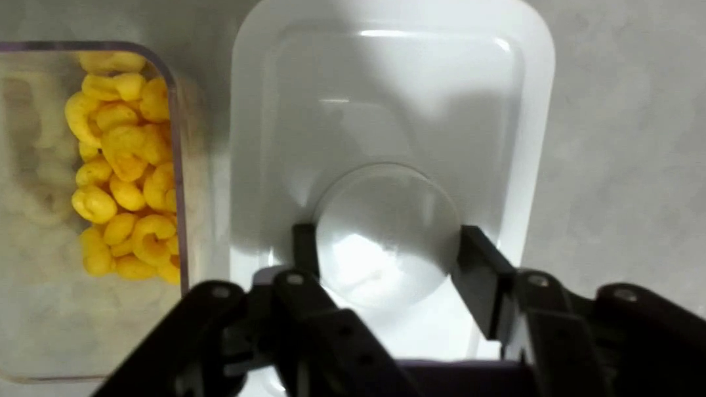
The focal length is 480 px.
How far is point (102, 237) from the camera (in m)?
0.34
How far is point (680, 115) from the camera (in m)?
0.39
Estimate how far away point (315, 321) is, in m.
0.10
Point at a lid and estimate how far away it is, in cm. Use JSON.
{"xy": [390, 95], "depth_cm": 15.5}
